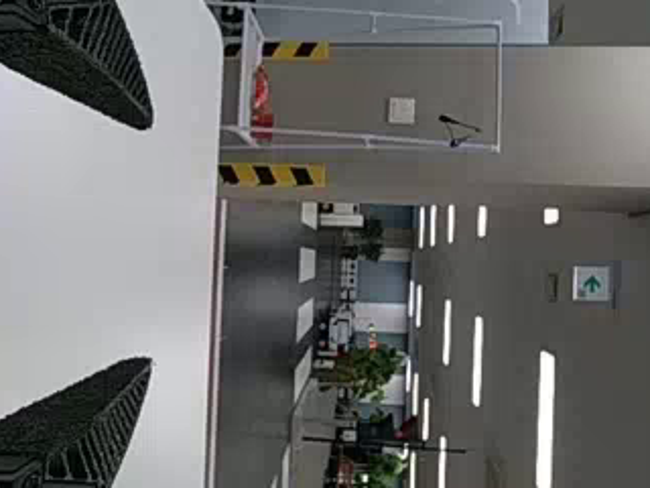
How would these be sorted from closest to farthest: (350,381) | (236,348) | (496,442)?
1. (236,348)
2. (496,442)
3. (350,381)

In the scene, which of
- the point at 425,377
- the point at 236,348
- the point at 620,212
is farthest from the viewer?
the point at 425,377

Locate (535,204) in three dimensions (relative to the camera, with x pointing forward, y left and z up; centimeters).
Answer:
(259.3, -125.2, 23.6)

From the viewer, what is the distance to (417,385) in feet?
37.965

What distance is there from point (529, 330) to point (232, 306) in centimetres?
297.1

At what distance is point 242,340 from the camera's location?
392.3cm

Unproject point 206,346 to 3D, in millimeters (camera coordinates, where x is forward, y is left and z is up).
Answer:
(593, 159, -138)

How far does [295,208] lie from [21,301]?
6.018 metres

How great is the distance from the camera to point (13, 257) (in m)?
0.275

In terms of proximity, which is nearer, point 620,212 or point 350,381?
point 620,212

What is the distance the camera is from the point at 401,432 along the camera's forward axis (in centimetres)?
633.4

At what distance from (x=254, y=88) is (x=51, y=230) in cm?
179.9

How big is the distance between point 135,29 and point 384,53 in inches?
76.85

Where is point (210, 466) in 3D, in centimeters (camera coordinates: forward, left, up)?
(317.0, 82.6, -160.7)

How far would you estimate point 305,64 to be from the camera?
7.176ft

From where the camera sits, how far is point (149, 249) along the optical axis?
0.446 meters

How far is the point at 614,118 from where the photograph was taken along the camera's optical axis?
202.1cm

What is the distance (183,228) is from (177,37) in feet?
0.709

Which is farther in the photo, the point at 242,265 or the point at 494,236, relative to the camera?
the point at 494,236

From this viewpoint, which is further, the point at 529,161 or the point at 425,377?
the point at 425,377

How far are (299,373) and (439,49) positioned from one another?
5.823 m

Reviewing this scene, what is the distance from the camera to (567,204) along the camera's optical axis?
2.522 metres

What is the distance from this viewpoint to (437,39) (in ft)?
7.084
